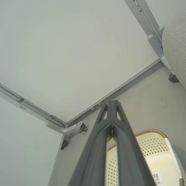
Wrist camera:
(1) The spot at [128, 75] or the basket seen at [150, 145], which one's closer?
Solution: The basket seen at [150, 145]
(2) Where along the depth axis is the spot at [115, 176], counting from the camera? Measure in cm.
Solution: 50.5 cm
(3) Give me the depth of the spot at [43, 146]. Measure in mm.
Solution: 922 mm
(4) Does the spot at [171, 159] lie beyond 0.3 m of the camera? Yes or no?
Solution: Yes
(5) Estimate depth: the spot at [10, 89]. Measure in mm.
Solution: 1009 mm
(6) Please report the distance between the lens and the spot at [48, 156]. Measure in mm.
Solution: 904 mm
